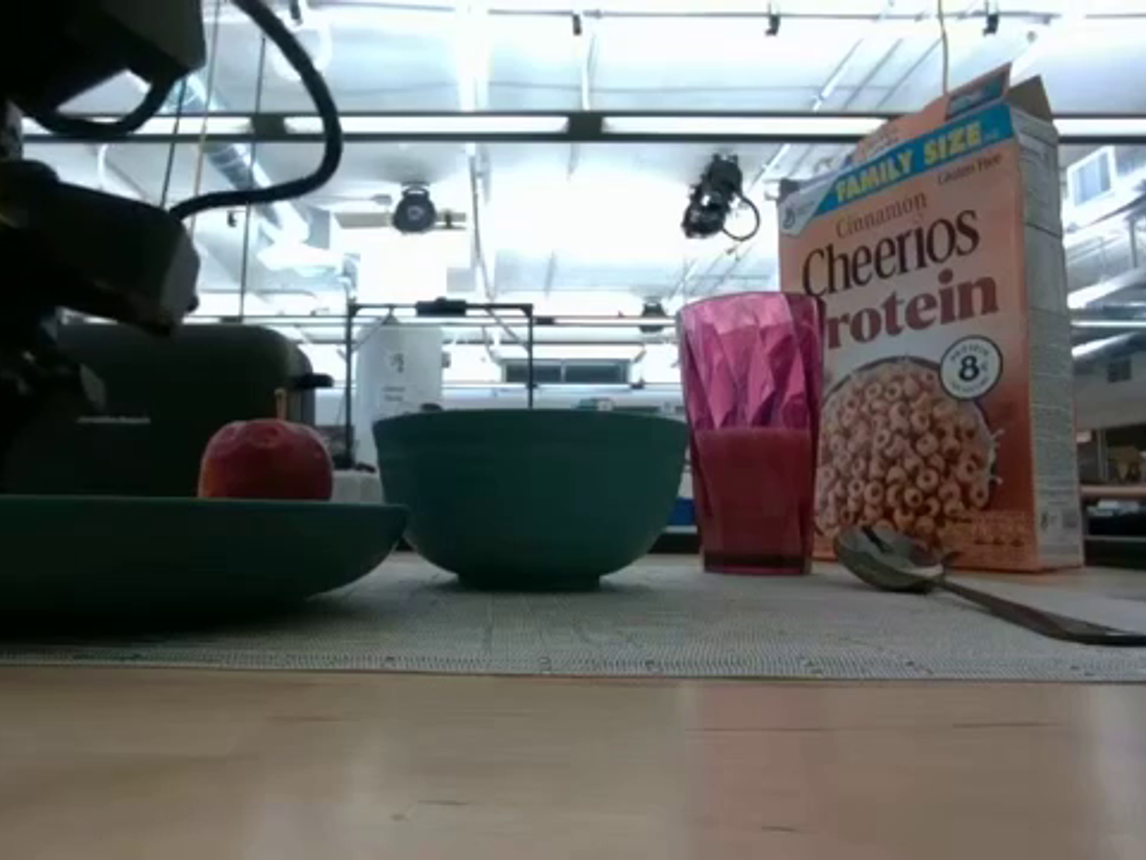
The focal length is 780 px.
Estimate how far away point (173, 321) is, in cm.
28.3
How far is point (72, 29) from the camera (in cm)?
23.6
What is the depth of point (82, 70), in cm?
25.3
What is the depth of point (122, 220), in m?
0.255
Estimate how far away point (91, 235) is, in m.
0.252
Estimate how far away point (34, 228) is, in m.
0.249
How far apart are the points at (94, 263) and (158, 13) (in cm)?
8.1
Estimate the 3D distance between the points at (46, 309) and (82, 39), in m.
0.097
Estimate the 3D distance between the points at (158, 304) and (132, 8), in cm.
8.9
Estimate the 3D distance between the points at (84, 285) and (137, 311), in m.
0.021
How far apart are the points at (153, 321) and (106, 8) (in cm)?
10.3
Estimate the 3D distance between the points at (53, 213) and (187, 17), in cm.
7.8
